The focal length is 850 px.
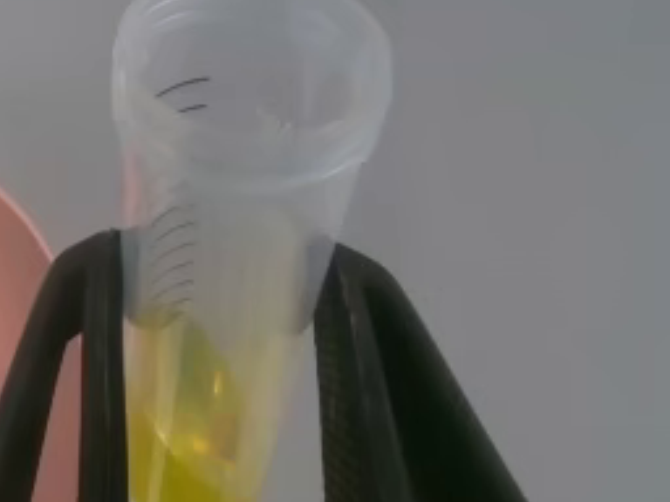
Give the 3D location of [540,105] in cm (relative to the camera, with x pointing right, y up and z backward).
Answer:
(6.6, 4.8, -31.1)

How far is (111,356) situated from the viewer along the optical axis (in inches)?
3.94

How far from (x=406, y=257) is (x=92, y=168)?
0.426ft

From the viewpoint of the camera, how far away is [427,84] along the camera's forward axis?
0.314m

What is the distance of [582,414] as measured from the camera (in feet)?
1.115

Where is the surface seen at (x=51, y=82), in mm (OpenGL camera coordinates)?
(-114, 69, -333)

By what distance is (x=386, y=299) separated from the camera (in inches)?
4.37

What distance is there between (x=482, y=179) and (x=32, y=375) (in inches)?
9.61

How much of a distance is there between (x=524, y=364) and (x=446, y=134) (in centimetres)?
9.1

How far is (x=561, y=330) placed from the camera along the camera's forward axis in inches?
13.06

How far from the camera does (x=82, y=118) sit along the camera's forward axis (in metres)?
0.335

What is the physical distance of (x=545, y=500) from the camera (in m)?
0.352

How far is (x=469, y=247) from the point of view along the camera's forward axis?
32.8 cm

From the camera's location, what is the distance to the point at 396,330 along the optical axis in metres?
0.106

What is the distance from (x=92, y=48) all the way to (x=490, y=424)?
0.701 feet

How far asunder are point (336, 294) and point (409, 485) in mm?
33

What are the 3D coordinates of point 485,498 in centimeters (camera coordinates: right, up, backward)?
(1.4, -2.4, -8.7)
